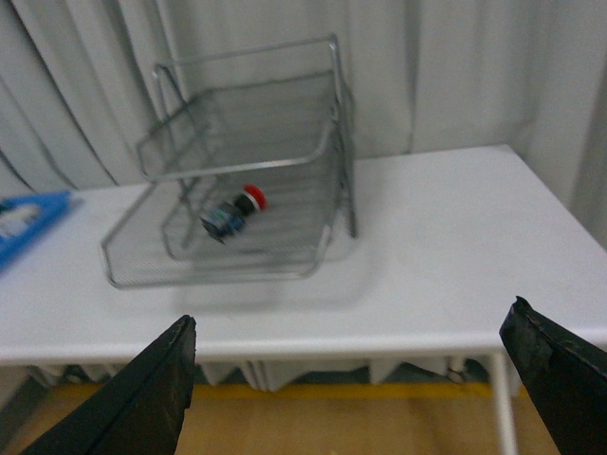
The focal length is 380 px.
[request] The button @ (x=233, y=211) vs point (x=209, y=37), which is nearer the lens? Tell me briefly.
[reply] The button @ (x=233, y=211).
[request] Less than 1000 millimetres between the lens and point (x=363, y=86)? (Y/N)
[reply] Y.
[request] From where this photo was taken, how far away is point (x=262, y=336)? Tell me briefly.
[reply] It's about 445 millimetres away.
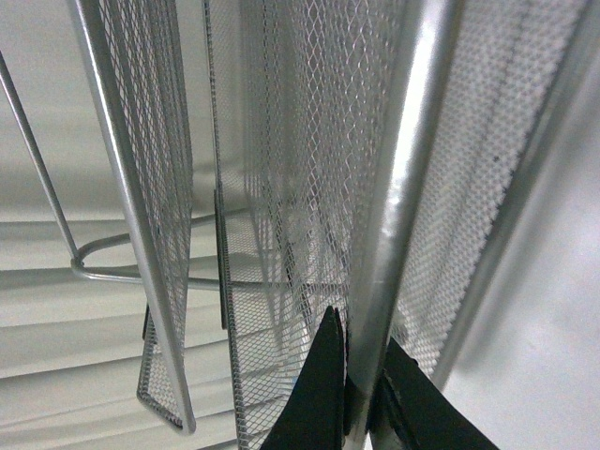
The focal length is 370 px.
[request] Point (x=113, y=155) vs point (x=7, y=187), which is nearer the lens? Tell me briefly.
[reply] Point (x=113, y=155).
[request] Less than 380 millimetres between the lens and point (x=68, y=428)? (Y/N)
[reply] N.
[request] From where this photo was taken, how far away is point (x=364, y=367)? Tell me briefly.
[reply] It's about 79 millimetres away.
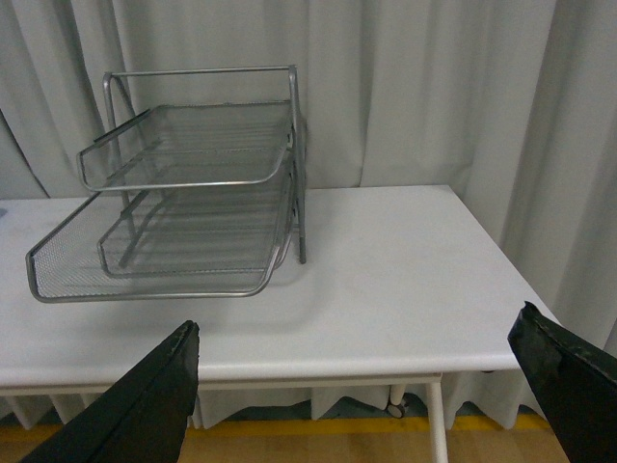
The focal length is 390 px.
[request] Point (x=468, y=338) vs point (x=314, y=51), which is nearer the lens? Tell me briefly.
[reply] Point (x=468, y=338).
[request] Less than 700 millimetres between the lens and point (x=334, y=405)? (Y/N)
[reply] N.
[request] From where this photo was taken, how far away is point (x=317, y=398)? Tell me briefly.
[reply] It's about 1056 millimetres away.
